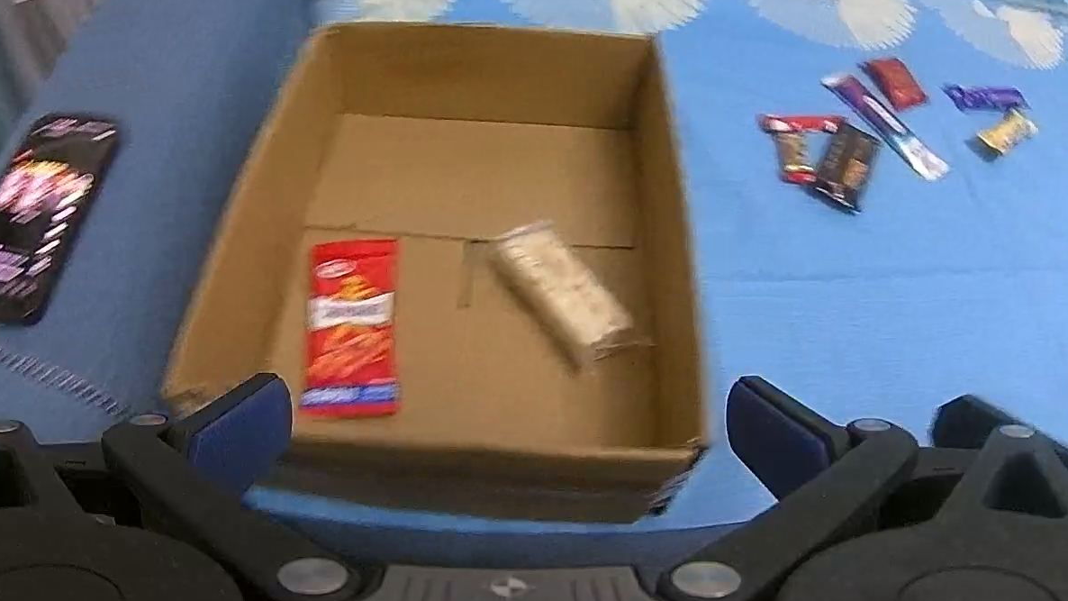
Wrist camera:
Query: The pale wrapped bar — how wide is it in reality?
Result: The pale wrapped bar is roughly 5.0 cm across.
Query: From the camera, how far is the cardboard box?
Result: The cardboard box has a depth from the camera of 42.9 cm.
Query: Report the depth value at the red packet.
Result: From where the picture was taken, the red packet is about 44.3 cm away.
Query: Which is the far one, the bed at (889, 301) or the phone?
Result: Ranking the bed and the phone by depth, the farther comes out as the bed.
